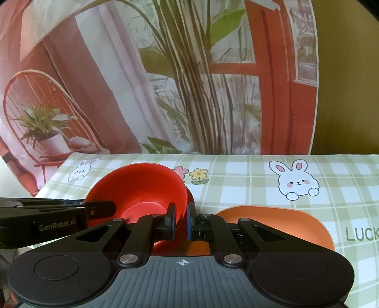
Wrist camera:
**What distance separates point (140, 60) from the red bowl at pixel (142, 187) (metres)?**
0.216 m

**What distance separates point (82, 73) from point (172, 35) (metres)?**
0.202 m

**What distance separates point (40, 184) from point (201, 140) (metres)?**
0.778 m

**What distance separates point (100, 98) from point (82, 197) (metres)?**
0.210 m

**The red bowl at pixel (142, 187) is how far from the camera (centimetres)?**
19.9 cm

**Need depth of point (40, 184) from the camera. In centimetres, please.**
64.6 cm

